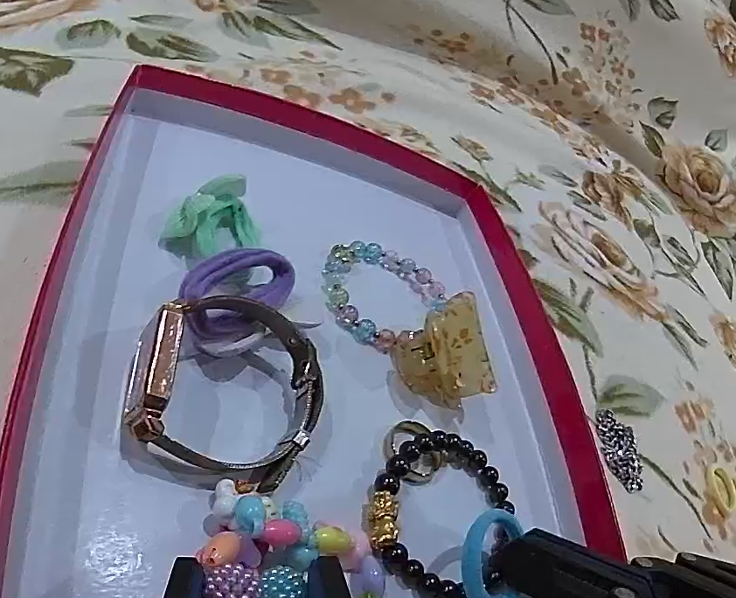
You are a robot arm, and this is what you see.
### Estimate the camera's range to the red box at column 39, row 329. No need to be exact.
12 cm

### From this vantage point, how far off is point column 407, row 12? No need to be exact.
49 cm

### Estimate the camera's range to the watch at column 222, row 393. No need to be exact.
17 cm

